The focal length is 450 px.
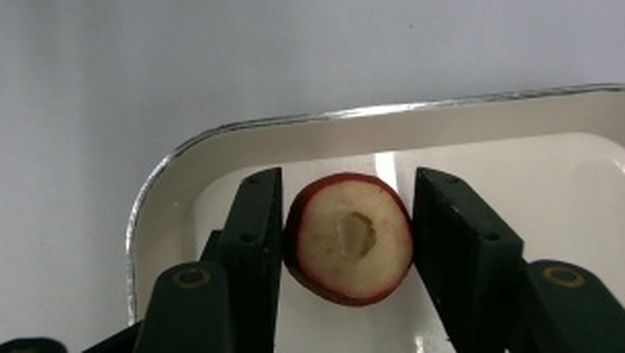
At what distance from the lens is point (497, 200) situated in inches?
4.91

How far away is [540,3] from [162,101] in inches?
4.64

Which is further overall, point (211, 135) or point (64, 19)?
point (64, 19)

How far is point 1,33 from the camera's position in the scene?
0.435 feet

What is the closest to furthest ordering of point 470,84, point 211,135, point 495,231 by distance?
1. point 495,231
2. point 211,135
3. point 470,84

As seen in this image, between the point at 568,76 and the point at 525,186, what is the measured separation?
37mm

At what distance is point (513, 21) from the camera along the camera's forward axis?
13.4cm

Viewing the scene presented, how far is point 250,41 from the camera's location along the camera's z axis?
0.13 m

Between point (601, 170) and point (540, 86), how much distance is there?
0.096 feet

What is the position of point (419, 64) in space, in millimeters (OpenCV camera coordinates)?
(32, -33, 132)

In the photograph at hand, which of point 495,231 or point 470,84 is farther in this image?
point 470,84

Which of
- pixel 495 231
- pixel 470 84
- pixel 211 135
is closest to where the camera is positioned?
pixel 495 231

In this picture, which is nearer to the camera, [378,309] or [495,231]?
[495,231]

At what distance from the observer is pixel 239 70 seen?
131 millimetres

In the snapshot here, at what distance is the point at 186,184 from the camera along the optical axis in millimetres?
118

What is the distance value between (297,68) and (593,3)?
9.3 centimetres

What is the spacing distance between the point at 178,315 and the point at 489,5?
126 mm

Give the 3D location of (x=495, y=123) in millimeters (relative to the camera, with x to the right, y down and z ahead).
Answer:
(49, -14, 120)

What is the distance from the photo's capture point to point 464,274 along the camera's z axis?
0.07 m

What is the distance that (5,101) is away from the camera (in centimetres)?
13.0

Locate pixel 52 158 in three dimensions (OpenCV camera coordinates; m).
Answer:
(-0.076, -0.005, 0.128)

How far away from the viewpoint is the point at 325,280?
0.279ft

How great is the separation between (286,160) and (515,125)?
0.06 metres
